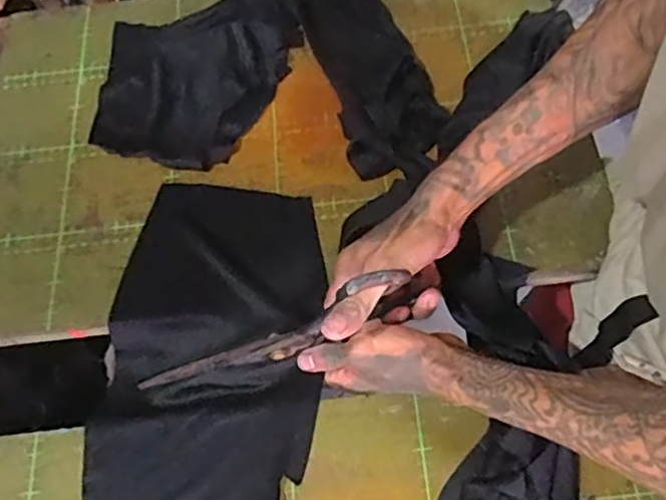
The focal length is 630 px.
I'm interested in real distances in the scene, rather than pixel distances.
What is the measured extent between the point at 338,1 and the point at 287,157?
20.3cm

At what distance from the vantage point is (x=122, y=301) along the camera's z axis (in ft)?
1.85

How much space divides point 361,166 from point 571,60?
0.712 ft

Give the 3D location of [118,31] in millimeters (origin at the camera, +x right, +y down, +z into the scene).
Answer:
(-224, -228, 698)

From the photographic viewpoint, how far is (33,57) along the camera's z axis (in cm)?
73.8

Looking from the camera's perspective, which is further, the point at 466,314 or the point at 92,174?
the point at 92,174

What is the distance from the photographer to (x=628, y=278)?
46.1cm

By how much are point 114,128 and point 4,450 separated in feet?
1.03

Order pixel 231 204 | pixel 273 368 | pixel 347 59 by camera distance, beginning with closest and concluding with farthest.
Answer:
pixel 273 368, pixel 231 204, pixel 347 59

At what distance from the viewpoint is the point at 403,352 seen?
46.8cm

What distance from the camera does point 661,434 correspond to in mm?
344

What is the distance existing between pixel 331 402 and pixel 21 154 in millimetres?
402

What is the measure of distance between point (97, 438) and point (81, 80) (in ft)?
1.24

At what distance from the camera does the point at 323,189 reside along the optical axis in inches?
23.67

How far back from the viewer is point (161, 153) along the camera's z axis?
0.63 m

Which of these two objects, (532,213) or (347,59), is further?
(347,59)

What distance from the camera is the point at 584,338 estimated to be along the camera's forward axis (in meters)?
0.54

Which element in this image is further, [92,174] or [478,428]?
[92,174]

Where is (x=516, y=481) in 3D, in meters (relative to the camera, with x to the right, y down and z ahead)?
(0.133, 0.168, 0.443)

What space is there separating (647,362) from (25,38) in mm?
720

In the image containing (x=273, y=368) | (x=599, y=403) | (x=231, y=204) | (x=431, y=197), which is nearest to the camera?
(x=599, y=403)

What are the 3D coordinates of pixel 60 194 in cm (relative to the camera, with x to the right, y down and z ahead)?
(-26.2, -5.2, 63.2)

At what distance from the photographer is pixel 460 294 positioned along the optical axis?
1.780ft
